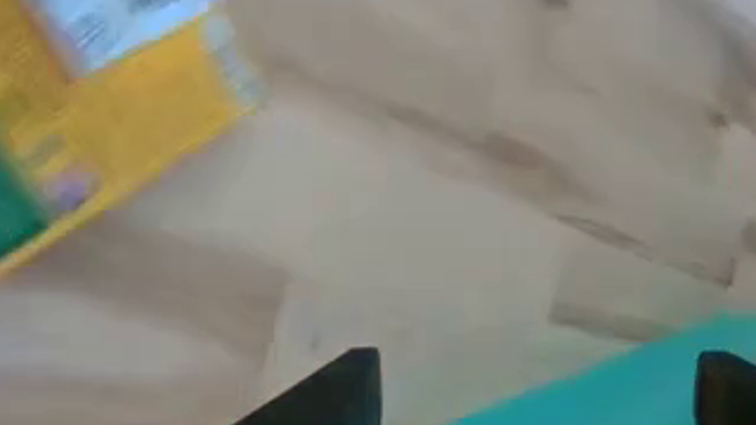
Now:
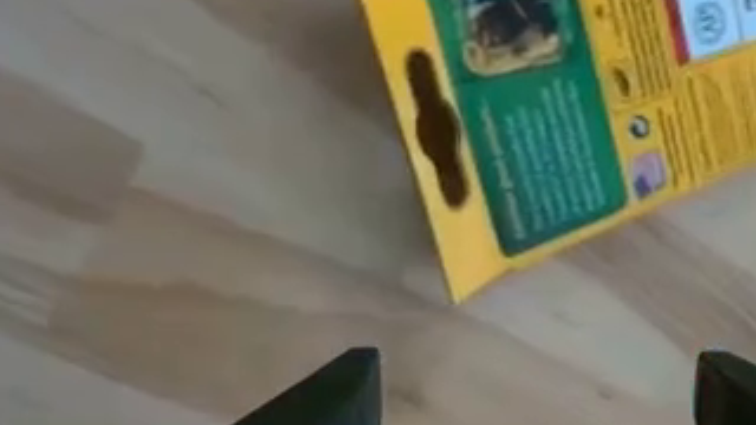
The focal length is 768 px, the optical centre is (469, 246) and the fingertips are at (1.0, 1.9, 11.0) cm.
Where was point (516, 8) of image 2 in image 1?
out of view
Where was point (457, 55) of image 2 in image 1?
out of view
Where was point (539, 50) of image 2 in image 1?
out of view
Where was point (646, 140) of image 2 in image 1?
[58, 157]
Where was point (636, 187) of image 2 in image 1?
[64, 201]
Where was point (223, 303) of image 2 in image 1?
out of view
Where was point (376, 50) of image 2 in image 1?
out of view
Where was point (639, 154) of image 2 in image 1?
[55, 171]
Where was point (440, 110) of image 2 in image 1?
out of view
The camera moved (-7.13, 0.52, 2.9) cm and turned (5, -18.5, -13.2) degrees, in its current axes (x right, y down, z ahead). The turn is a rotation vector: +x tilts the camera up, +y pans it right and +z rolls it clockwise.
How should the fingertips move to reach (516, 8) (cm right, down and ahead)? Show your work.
In image 1: out of view, so can't triangulate
Depth ≈ 15.7 cm
Right of the camera = (x − centre x) × depth ÷ focal length = (516 − 469) × 15.7 ÷ 768 = 1.0 cm
Down from the camera = (y − centre y) × depth ÷ focal length = (8 − 246) × 15.7 ÷ 768 = -4.9 cm
Offset = (right, down, depth) − fingertips = (1.0, -4.9, 15.7) − (1.0, 1.9, 11.0) = (0.0, -6.8, 4.7) cm
Would the fingertips close on that exact spot? no
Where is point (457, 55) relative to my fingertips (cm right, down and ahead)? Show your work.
In image 1: out of view, so can't triangulate
Depth ≈ 15.4 cm
Right of the camera = (x − centre x) × depth ÷ focal length = (457 − 469) × 15.4 ÷ 768 = -0.2 cm
Down from the camera = (y − centre y) × depth ÷ focal length = (55 − 246) × 15.4 ÷ 768 = -3.8 cm
Offset = (right, down, depth) − fingertips = (-0.2, -3.8, 15.4) − (1.0, 1.9, 11.0) = (-1.2, -5.7, 4.4) cm
Would the fingertips close on that exact spot? no
